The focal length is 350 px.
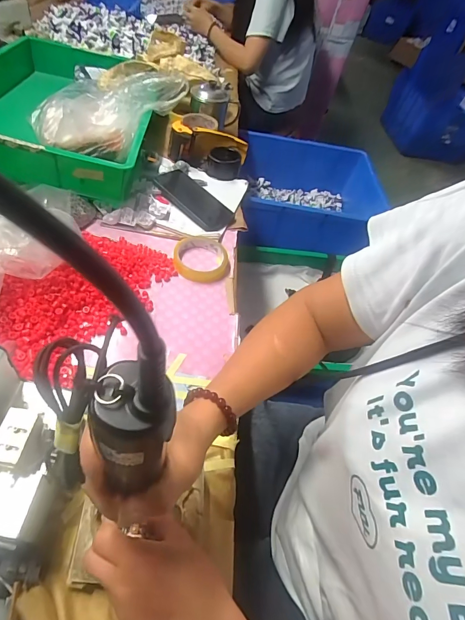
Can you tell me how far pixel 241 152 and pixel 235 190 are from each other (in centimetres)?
8.9

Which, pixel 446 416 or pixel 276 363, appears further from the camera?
pixel 276 363

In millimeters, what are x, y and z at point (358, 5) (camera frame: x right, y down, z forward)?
(657, -1618, 1851)

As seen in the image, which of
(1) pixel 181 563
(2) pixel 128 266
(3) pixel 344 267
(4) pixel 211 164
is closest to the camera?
(1) pixel 181 563

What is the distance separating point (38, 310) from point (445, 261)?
0.45 m

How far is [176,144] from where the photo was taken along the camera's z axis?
2.454 feet

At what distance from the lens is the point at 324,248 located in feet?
3.85

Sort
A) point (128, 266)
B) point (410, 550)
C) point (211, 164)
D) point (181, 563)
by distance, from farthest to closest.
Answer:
point (211, 164) > point (128, 266) > point (181, 563) > point (410, 550)

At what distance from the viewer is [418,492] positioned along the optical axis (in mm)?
226

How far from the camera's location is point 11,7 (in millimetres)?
918

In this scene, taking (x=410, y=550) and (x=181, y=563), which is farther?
(x=181, y=563)

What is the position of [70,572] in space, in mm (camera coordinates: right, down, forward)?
(-143, 228, 309)

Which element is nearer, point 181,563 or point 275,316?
point 181,563

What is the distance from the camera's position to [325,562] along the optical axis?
0.34m

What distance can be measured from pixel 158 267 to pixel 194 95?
532 millimetres

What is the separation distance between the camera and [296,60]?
4.576ft

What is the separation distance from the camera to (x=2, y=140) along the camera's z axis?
0.51 meters

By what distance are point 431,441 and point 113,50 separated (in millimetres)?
1323

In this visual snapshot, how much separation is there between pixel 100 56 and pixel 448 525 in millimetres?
1277

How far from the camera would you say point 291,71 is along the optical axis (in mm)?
1413

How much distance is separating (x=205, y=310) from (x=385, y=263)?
0.29 metres

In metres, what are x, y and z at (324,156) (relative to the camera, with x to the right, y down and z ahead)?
(0.354, -0.610, 1.397)

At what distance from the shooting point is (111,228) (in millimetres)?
605
